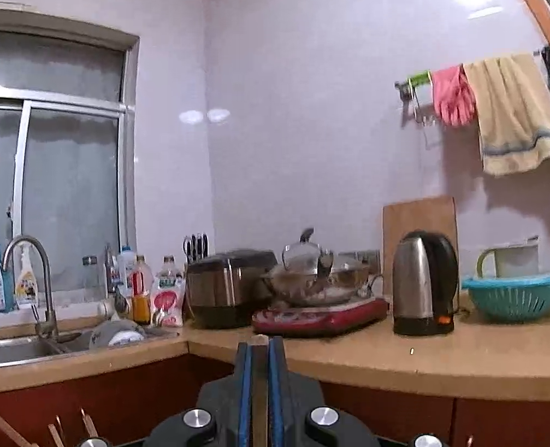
[request] How far off is the spot at pixel 524,140 from whoever took this picture? Tell me briefly.
[reply] Maybe 2.4 feet.
[request] In terms of depth, which comes first from the camera: the spot at pixel 102,163 or the spot at pixel 365,403? Tell me briefly.
[reply] The spot at pixel 365,403, I think.
[request] From the camera, how far is the spot at pixel 225,129? Tell me briefly.
[reply] Roughly 5.7 feet.
[request] Quick one: depth of the spot at pixel 106,171? Tell me briefly.
[reply] Roughly 5.2 feet.
[request] Say the depth of the spot at pixel 5,284. Tell me briefly.
[reply] Roughly 3.1 feet from the viewpoint.
[request] Can you estimate how far the spot at pixel 109,99 is from the spot at pixel 225,129? Tell me briefly.
[reply] I get 2.3 feet.
[request] What's the depth of the spot at pixel 109,99 in this frame? Tell me briefly.
[reply] The spot at pixel 109,99 sits about 5.3 feet away.
